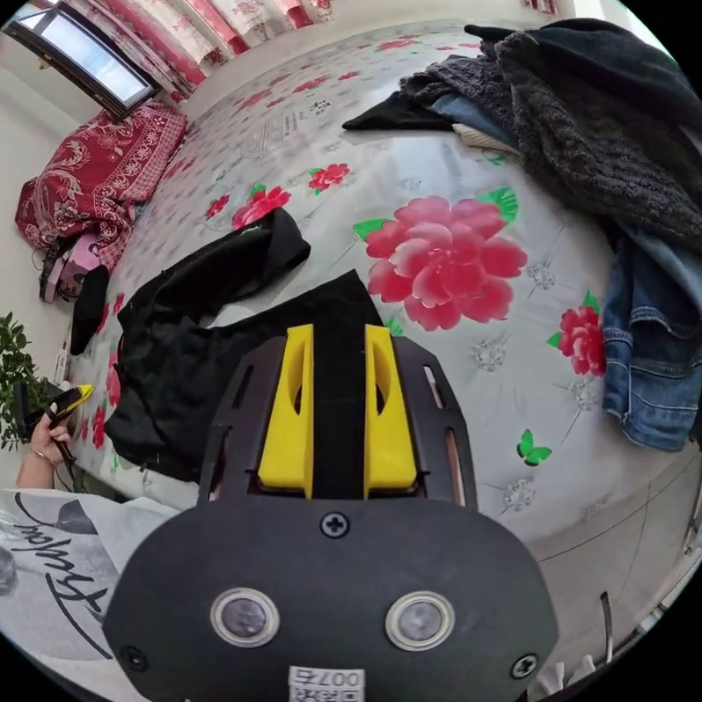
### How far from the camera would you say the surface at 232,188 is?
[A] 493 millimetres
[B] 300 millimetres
A

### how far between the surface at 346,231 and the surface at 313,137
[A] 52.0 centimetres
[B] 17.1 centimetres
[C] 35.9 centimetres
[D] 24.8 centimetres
C

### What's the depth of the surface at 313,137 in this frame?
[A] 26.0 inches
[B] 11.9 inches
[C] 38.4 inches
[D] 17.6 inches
D

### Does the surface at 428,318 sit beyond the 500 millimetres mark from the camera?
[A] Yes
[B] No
B

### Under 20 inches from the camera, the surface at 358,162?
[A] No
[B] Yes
B

